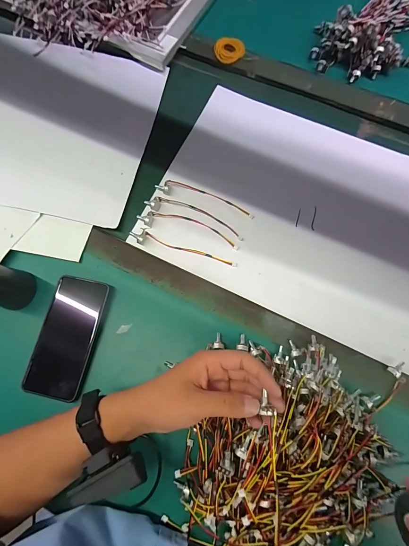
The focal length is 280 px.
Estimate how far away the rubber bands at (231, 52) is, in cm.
55.6
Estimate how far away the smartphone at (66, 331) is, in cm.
39.8
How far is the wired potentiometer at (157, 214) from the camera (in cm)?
45.9
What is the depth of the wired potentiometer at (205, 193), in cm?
47.4
